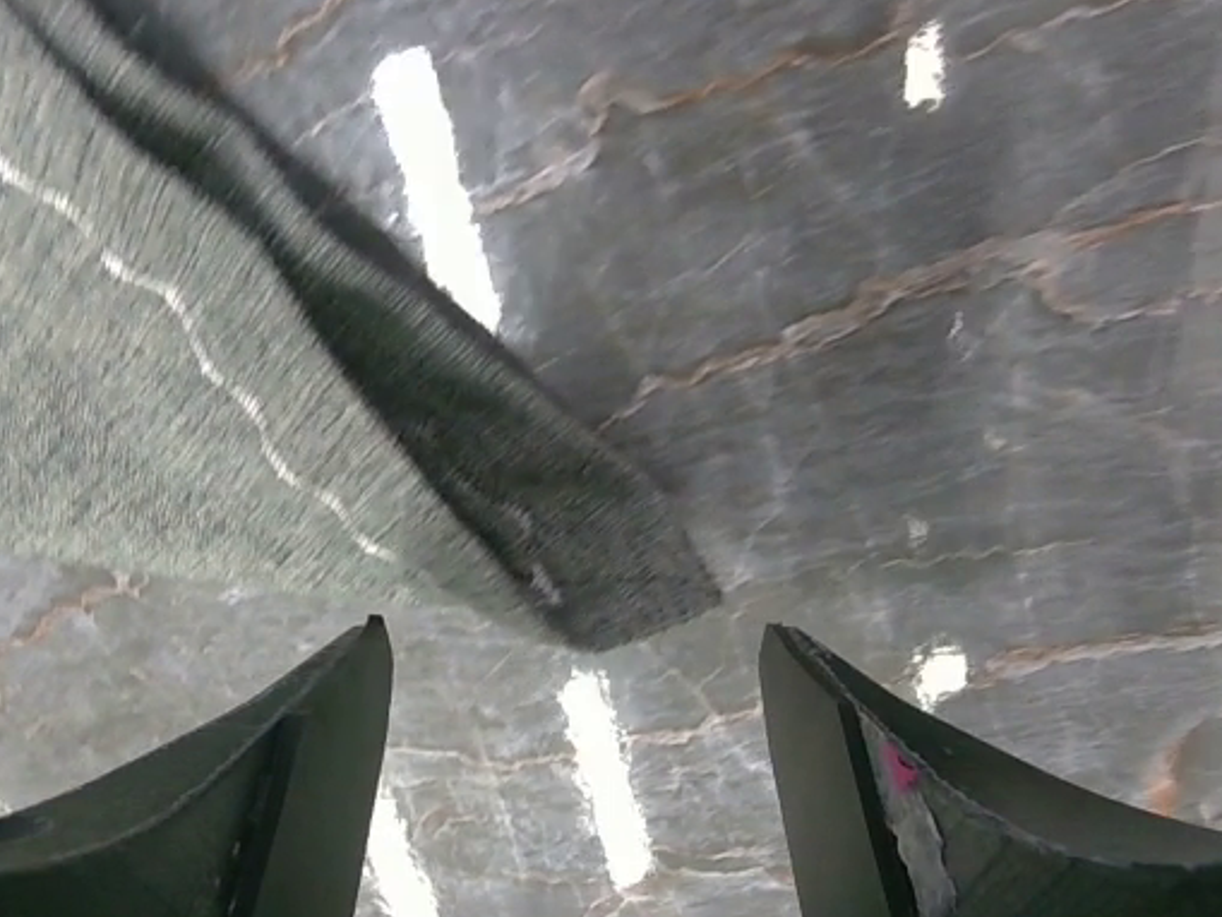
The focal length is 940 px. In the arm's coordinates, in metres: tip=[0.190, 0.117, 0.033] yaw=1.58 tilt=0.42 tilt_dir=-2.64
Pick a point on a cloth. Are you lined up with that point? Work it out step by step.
Cloth: at (106, 354)
Going straight down, the gripper lands at: (601, 565)
Error right in the picture ≈ -0.090 m
Error up in the picture ≈ 0.035 m
Picture right, in the arm's axes = (cos(yaw), sin(yaw)) = (cos(1.58), sin(1.58)) = (-0.009, 1.000)
Picture up, in the arm's axes = (-sin(yaw), cos(yaw)) = (-1.000, -0.009)
Move = error right * picture right + error up * picture up = -0.090 * (-0.009, 1.000) + 0.035 * (-1.000, -0.009) = (-0.034, -0.090) m
Goal = tip + move = (0.190, 0.117) + (-0.034, -0.090) = (0.156, 0.027) m
Length of the move = sqrt((-0.034)^2 + (-0.090)^2) = 0.096 m
Lined up (within 0.02 m)? 0.096 >= 0.02, so no
